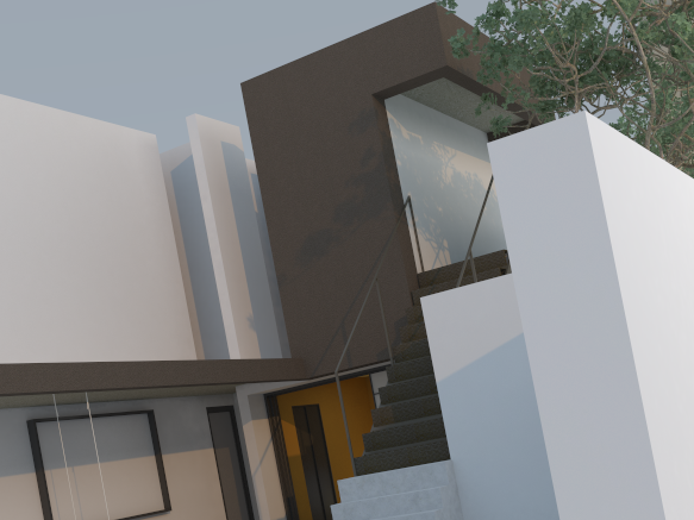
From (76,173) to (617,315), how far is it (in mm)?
9766

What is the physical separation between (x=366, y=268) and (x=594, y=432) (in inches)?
309

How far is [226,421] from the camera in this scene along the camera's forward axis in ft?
47.5

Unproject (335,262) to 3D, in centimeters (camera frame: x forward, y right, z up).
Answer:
(1268, -14, -3)

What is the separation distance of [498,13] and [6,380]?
6.04 meters

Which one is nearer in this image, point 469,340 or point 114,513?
point 469,340

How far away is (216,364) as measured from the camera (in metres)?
11.3

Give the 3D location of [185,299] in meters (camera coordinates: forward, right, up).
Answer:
(14.37, -2.19, -0.54)

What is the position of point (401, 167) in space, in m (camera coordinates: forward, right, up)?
(12.80, 0.66, 1.09)

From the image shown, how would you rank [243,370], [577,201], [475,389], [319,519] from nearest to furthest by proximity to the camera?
[577,201], [475,389], [243,370], [319,519]

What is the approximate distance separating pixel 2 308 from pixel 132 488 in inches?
103

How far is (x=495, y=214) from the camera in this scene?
15.1 metres

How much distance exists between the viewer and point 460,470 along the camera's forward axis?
9349 mm

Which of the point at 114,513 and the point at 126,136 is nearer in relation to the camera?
the point at 114,513

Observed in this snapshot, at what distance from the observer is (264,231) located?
16.5m

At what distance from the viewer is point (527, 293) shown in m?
4.91

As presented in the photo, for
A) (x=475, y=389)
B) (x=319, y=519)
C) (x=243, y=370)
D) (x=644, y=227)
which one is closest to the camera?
(x=644, y=227)

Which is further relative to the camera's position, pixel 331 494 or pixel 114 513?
pixel 331 494

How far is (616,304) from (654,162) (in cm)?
145

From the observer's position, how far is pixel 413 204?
12833 millimetres

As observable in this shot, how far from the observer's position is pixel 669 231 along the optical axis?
5811 mm

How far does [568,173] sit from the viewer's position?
4854mm

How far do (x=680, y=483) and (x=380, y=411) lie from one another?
5.90m
